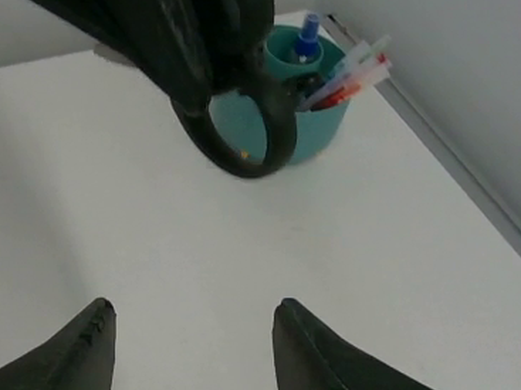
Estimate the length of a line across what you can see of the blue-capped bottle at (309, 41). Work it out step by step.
Actual size ≈ 4.7 cm
Endpoints: (299, 65), (319, 21)
Apparent size = √((319 − 299)² + (65 − 21)²) = 48 px
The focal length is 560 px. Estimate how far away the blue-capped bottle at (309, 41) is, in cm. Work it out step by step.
Distance from the camera = focal length × actual size ÷ apparent size = 560 × 4.7 ÷ 48 = 54.8 cm
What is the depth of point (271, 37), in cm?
59.2
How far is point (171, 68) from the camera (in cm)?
13.1
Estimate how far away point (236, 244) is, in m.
0.570
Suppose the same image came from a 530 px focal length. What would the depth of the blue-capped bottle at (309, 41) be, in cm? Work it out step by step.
Distance from the camera = focal length × actual size ÷ apparent size = 530 × 4.7 ÷ 48 = 51.9 cm
